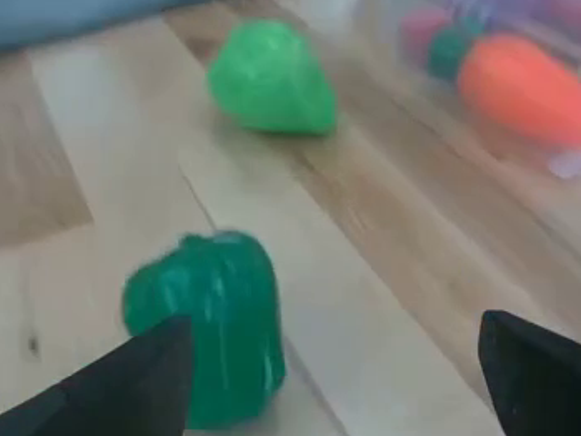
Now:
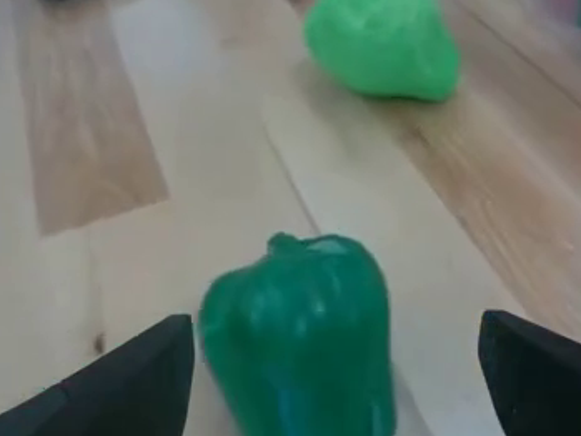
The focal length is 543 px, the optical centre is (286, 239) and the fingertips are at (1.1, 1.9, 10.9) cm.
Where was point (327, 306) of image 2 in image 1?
[225, 282]
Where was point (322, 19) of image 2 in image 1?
[221, 70]
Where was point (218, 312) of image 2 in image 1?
[139, 293]
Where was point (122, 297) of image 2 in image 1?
[51, 304]
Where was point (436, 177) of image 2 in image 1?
[321, 196]
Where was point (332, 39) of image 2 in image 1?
[230, 87]
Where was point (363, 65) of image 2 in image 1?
[257, 108]
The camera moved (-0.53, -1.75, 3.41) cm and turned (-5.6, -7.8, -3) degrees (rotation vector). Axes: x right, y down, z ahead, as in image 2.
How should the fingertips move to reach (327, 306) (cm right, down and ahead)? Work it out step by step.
Same point in image 1: (225, 282)
Lens distortion: small
Without the rotation = (225, 282) rotated by (5.6, 7.8, 3) degrees = (299, 227)
Parallax in y = 227 − 306 = -79 px
Pixels from centre = 227 − 239 = -12 px
Depth = (focal length × move down − pixels from centre × move ahead) ÷ parallax = (543 × (-1.75) − (-12) × 3.41) ÷ (-79) = (-950.25 − (-40.92)) ÷ (-79) = -909.33 ÷ (-79) = 11.5 cm
Right of the camera = (x − centre x) × depth ÷ focal length = (327 − 286) × 11.5 ÷ 543 = 0.9 cm
Down from the camera = (y − centre y) × depth ÷ focal length = (306 − 239) × 11.5 ÷ 543 = 1.4 cm
Offset = (right, down, depth) − fingertips = (0.9, 1.4, 11.5) − (1.1, 1.9, 10.9) = (-0.2, -0.5, 0.6) cm
Between the fingers? maybe
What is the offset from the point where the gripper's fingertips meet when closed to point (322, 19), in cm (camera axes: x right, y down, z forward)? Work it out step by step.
Same point in image 1: (221, 70)
Lens distortion: small
Without the rotation = (221, 70) rotated by (5.6, 7.8, 3) degrees = (305, 10)
Parallax in x = 305 − 322 = -17 px
Pixels from centre = 305 − 286 = 19 px
Depth = (focal length × move right − pixels from centre × move ahead) ÷ parallax = (543 × (-0.53) − 19 × 3.41) ÷ (-17) = (-287.79 − 64.79) ÷ (-17) = -352.58 ÷ (-17) = 20.7 cm
Right of the camera = (x − centre x) × depth ÷ focal length = (322 − 286) × 20.7 ÷ 543 = 1.4 cm
Down from the camera = (y − centre y) × depth ÷ focal length = (19 − 239) × 20.7 ÷ 543 = -8.4 cm
Offset = (right, down, depth) − fingertips = (1.4, -8.4, 20.7) − (1.1, 1.9, 10.9) = (0.3, -10.3, 9.8) cm
Between the fingers? no
